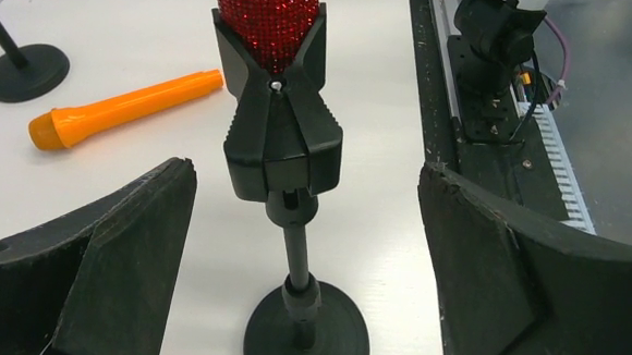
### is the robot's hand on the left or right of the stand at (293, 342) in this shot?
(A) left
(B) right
B

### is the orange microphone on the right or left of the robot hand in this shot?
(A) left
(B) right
A

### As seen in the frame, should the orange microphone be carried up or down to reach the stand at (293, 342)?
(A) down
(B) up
A

